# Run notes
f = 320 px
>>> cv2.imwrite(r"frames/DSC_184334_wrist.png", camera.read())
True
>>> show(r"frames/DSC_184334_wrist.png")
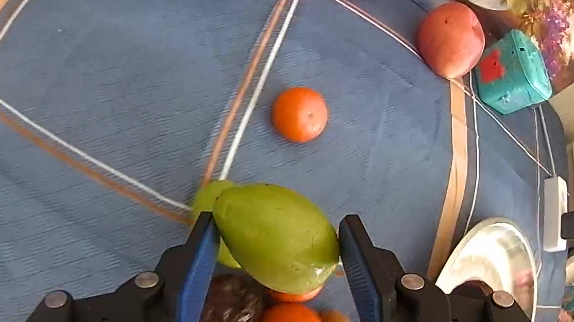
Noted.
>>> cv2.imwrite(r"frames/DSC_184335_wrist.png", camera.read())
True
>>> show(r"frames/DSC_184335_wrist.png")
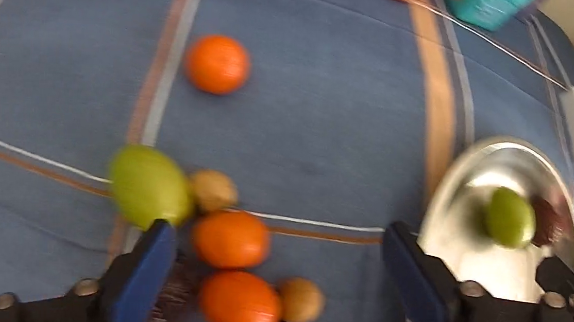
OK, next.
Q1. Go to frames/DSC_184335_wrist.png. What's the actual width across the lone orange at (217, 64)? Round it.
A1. 0.04 m.

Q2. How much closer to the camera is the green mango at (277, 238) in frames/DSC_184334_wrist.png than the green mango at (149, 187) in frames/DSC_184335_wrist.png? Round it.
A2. 0.04 m.

